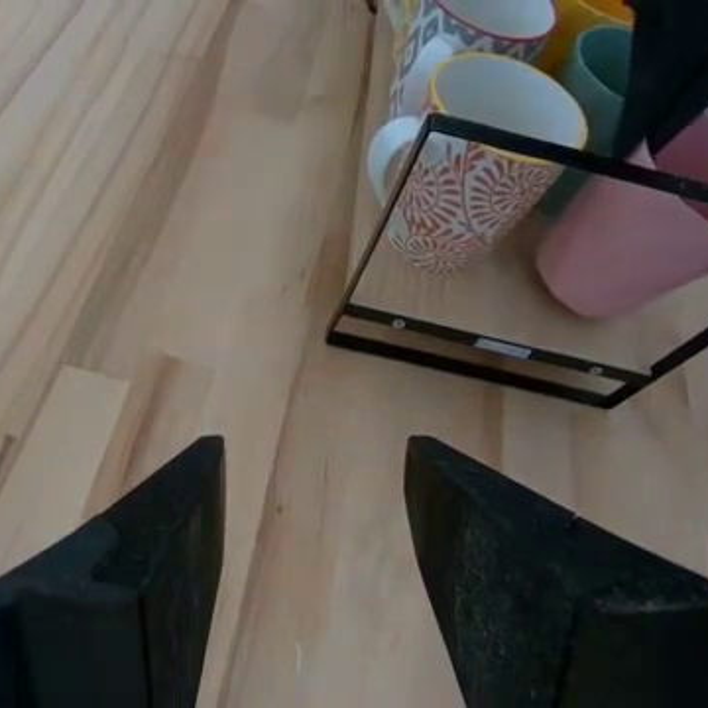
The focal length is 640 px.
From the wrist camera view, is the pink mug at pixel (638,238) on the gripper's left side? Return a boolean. False
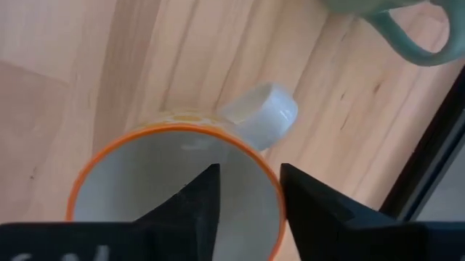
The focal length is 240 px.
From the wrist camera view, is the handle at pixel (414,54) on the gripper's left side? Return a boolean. False
